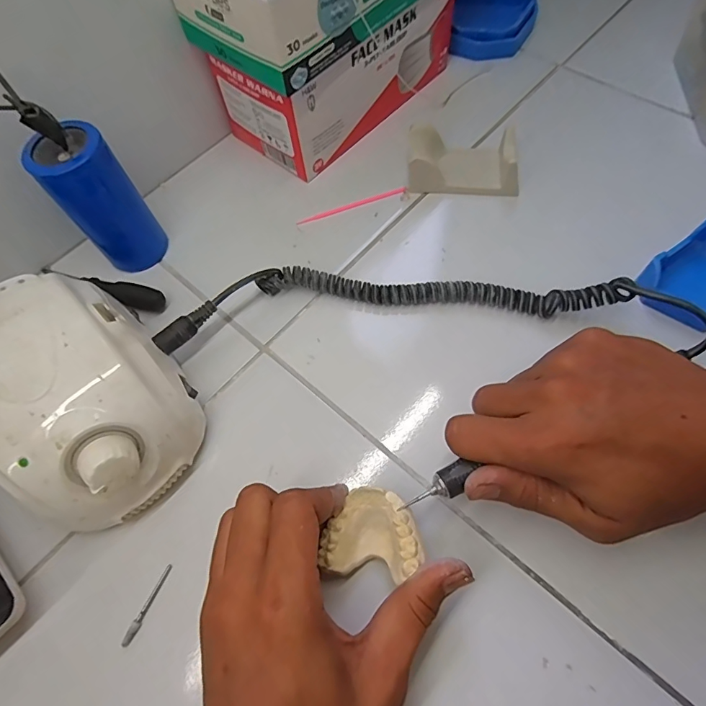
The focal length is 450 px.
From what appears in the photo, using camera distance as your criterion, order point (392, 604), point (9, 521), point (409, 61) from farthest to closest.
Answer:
point (409, 61), point (9, 521), point (392, 604)

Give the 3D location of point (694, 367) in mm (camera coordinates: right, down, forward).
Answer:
(177, 8, 230)

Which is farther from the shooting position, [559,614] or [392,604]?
[559,614]

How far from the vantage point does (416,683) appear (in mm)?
227

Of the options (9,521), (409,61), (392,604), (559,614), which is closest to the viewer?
(392,604)

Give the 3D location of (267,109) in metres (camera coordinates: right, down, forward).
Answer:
(-0.066, -0.188, 0.344)

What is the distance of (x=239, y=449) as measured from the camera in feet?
0.962

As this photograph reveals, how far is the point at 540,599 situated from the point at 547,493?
69 millimetres

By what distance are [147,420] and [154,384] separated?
0.021 m

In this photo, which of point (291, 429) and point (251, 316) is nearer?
point (291, 429)

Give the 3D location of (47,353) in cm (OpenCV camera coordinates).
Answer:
(-16.4, 0.0, 24.0)

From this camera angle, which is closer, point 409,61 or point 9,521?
point 9,521

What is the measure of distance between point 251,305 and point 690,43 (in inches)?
17.31

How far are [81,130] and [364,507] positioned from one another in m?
0.295

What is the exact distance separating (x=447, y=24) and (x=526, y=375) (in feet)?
1.113

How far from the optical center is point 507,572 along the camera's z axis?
0.827 ft

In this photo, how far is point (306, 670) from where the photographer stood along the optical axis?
0.597 ft

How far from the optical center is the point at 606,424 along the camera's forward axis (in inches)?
8.20

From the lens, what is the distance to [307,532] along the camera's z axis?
21.1cm

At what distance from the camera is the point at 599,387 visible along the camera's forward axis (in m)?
0.218

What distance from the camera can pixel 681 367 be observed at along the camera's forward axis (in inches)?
8.92

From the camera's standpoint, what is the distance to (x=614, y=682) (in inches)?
8.95

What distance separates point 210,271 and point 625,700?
0.417 meters
